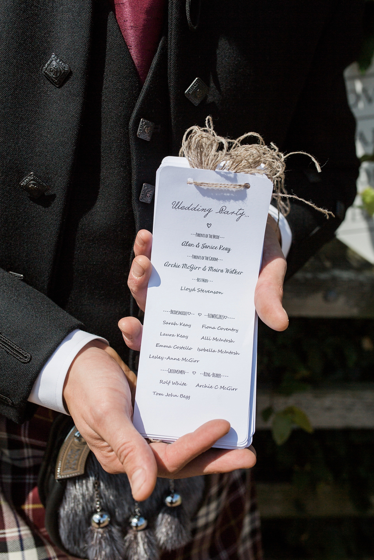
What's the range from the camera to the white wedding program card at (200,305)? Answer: 33.9 cm.
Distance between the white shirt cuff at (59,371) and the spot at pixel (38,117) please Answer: 21.5 cm.
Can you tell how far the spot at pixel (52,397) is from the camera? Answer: 36.5 cm.
